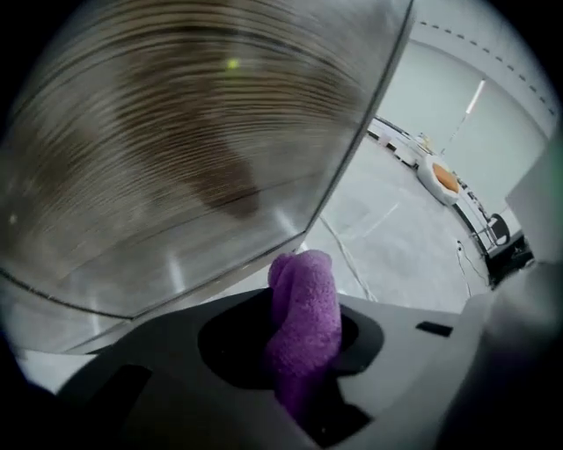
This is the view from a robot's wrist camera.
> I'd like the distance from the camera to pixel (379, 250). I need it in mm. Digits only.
557
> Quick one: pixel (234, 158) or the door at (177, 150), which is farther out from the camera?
pixel (234, 158)
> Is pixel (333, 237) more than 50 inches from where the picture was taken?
no
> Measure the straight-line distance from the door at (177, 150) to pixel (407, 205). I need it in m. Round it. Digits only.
1.41
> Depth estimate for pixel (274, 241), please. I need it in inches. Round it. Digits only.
8
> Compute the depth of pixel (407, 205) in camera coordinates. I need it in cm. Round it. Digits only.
90
